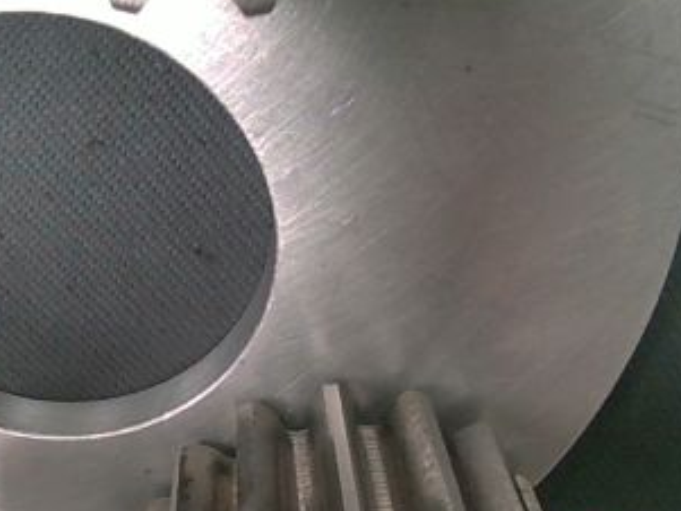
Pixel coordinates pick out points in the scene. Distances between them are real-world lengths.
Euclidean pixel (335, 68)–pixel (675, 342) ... 0.06 m
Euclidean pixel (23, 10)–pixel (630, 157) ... 0.06 m
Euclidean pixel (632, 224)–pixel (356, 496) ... 0.04 m
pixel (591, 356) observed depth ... 0.11 m
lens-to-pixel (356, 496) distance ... 0.08 m
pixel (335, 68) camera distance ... 0.09 m
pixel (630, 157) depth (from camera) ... 0.10 m
